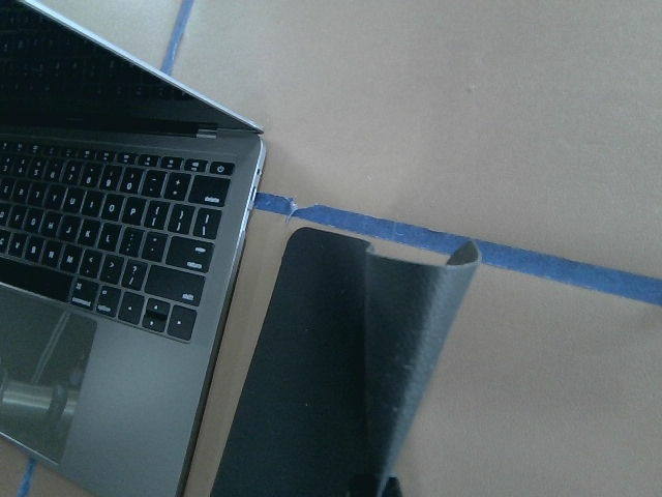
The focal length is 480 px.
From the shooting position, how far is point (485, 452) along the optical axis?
192 millimetres

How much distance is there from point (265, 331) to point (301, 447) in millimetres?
59

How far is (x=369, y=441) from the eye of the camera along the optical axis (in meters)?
0.206

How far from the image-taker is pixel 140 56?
32.9cm

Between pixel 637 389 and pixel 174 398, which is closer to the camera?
pixel 637 389

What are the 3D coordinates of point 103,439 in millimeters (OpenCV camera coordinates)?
(-129, 109, 269)

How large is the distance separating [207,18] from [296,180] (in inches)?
5.43

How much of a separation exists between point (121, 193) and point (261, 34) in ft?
0.429

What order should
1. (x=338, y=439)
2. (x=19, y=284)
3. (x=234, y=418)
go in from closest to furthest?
(x=338, y=439), (x=234, y=418), (x=19, y=284)

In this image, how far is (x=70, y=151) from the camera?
0.329 meters

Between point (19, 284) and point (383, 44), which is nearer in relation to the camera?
point (383, 44)

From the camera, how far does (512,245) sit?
8.10 inches

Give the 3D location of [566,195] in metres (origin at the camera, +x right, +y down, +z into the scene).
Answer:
(0.099, -0.022, 0.202)

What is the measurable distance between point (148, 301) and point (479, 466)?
0.192m

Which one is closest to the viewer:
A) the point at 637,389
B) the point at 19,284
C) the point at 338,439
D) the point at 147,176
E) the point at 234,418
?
the point at 637,389

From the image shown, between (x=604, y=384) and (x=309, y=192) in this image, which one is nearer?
(x=604, y=384)

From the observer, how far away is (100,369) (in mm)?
280

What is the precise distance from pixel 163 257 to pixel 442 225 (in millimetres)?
159

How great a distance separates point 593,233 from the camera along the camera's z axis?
195 millimetres

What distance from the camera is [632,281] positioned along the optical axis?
7.31 inches

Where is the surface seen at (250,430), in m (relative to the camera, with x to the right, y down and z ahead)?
(-0.041, 0.092, 0.239)

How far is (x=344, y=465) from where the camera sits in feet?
0.710
